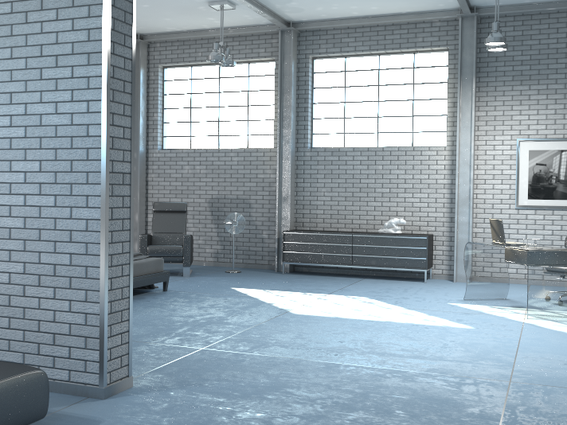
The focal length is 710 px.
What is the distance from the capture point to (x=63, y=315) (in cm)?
434

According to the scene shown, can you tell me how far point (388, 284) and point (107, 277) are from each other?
634 centimetres

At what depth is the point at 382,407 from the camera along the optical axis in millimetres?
4202

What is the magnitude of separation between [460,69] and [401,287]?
332 centimetres

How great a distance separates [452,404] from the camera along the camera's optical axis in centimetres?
430

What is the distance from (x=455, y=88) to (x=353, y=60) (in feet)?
5.73

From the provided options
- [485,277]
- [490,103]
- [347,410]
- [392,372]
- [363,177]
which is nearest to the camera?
[347,410]

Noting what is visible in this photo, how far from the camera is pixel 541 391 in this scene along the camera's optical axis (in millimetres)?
4621

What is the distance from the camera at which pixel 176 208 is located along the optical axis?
36.5 ft

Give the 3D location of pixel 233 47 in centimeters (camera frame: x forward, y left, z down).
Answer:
(1188, 84, -279)

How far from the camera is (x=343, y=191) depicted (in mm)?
11252

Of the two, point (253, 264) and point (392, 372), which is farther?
point (253, 264)

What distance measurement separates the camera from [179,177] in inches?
484

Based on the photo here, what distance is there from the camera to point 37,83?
438 centimetres

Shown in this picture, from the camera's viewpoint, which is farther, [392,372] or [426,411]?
[392,372]

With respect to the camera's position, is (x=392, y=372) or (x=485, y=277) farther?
(x=485, y=277)

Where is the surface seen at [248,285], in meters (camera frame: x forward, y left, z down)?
(9.66, 0.49, 1.00)

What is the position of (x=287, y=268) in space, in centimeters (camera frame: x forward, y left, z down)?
(1139, -6, 90)

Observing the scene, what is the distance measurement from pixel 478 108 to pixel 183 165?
16.4 feet

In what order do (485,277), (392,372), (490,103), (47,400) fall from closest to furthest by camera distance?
(47,400)
(392,372)
(485,277)
(490,103)

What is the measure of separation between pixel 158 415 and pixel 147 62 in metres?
9.48

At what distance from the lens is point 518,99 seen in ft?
33.8

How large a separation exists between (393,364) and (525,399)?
3.53 feet
